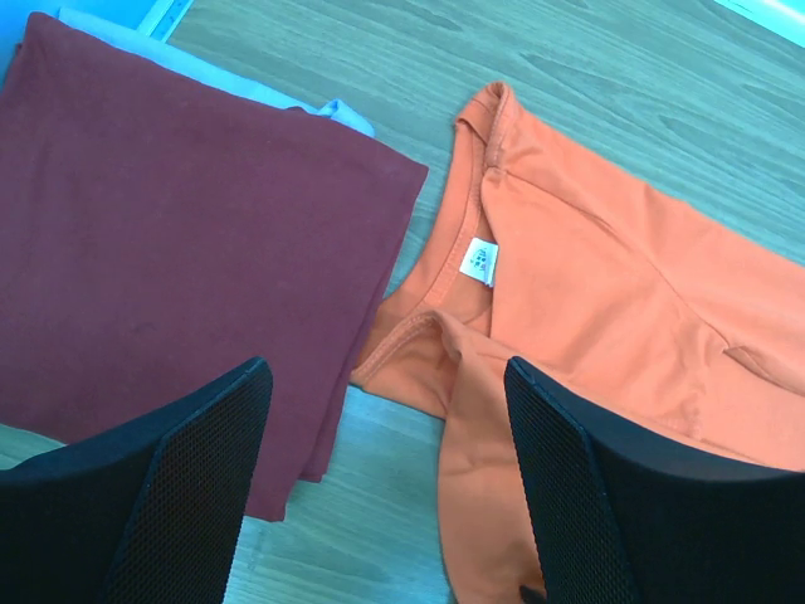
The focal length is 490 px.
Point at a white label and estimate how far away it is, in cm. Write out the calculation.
Position in the image: (479, 261)
Edge pixels: (475, 279), (487, 242)
Apparent size = √((487 - 475)² + (279 - 242)²) = 39 px
Real size ≈ 2.7 cm
Distance from the camera = focal length · real size / apparent size = 490 · 2.7 / 39 = 33.9 cm
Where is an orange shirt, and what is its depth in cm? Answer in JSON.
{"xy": [647, 307], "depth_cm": 34.2}
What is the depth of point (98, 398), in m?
0.24
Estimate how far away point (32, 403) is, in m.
0.23
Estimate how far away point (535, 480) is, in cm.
11.8
